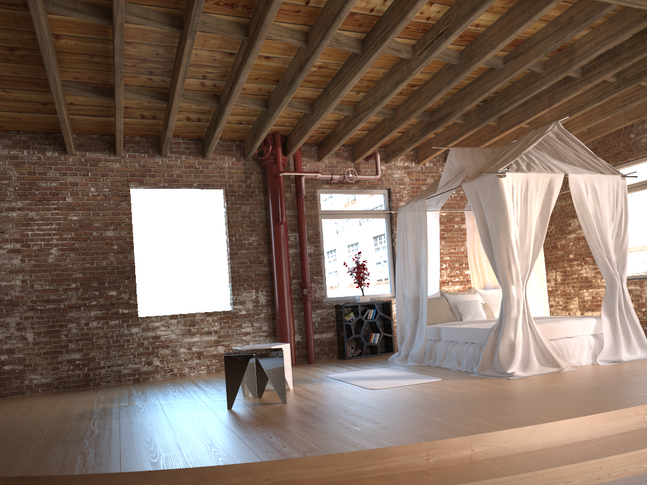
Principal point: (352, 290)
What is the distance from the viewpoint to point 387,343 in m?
8.91

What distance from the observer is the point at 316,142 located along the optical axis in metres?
8.63

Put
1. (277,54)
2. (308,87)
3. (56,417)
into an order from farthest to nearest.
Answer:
(308,87) > (277,54) > (56,417)

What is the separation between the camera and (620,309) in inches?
248

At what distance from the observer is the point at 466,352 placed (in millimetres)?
6336

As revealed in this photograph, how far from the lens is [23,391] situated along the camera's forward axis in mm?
7039

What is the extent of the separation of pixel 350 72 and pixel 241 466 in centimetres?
438

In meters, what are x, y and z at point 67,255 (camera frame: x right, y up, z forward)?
(-3.72, 0.46, 7.30)

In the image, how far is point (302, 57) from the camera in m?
5.62

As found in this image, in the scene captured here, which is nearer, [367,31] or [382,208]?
[367,31]

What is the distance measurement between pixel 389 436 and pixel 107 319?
5.23 metres

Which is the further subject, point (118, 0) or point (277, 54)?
point (277, 54)

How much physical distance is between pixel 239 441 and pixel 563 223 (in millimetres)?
7669

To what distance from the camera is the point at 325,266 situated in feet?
28.7

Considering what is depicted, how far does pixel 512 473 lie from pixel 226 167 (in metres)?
6.36

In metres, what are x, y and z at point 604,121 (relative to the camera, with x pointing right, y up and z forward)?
(3.93, 2.63, 8.67)

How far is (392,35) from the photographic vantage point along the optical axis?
202 inches

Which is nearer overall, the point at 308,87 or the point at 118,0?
the point at 118,0

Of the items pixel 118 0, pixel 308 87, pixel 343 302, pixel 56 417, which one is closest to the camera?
pixel 118 0

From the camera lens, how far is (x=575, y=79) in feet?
22.6

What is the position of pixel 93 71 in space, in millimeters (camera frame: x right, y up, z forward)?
(-2678, 2278, 5776)

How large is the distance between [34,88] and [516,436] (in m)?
6.01

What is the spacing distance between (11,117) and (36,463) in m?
4.92
